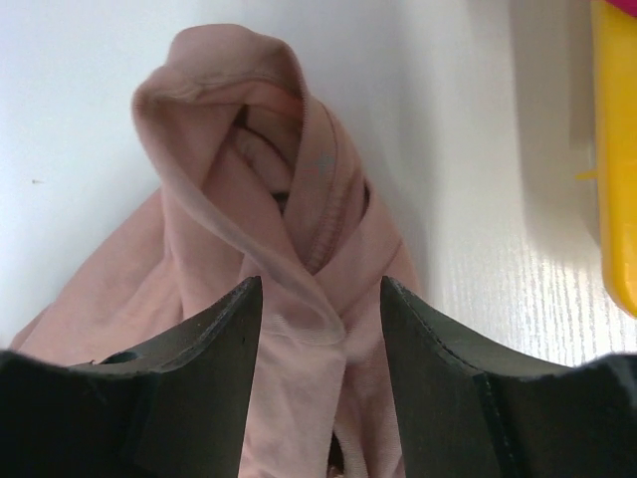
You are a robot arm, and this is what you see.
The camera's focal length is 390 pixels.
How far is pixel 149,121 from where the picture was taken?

approximately 5.3 inches

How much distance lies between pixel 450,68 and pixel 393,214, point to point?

approximately 2.9 inches

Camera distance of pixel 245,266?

approximately 6.8 inches

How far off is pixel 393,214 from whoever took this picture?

approximately 7.6 inches

